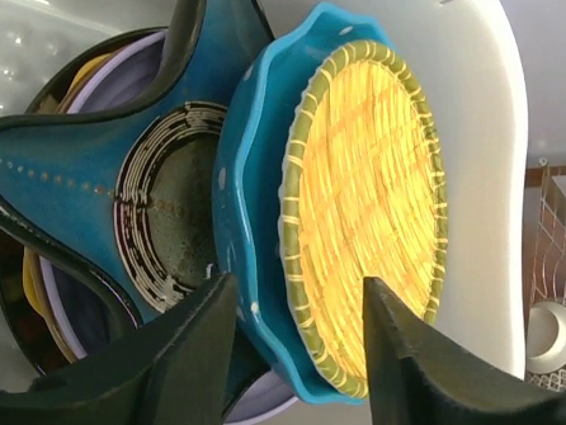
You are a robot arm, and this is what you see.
the plastic bin at <482, 136>-pixel <188, 211> closer to camera	Pixel <188, 211>.
the amber woven-look plate at <368, 199> depth from viewpoint	25.9 centimeters.
the star-shaped plate at <64, 174> camera depth	17.6 centimeters.
the plastic bin at <482, 136> to the star-shaped plate at <64, 174> straight line	24.4 centimeters.
the blue scalloped plate at <244, 225> z distance from camera	17.6 centimeters.
pixel <235, 395> or pixel <215, 371> farther away	Pixel <235, 395>.
distance camera to pixel <415, 109>	28.8 centimeters.
